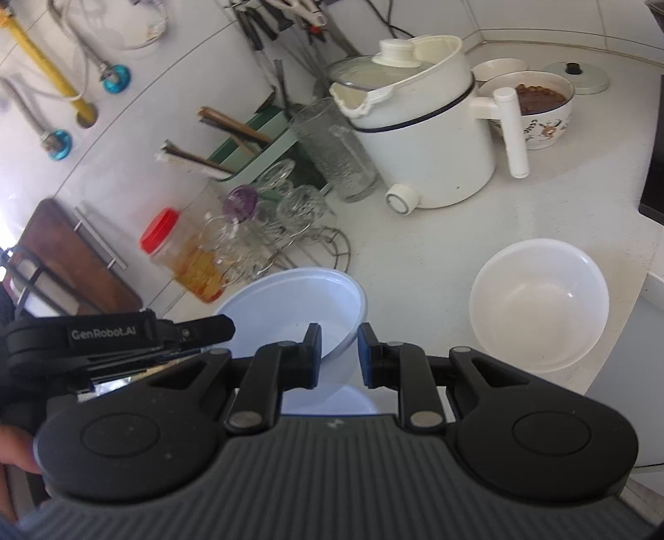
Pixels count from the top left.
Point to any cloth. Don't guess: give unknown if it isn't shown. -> unknown
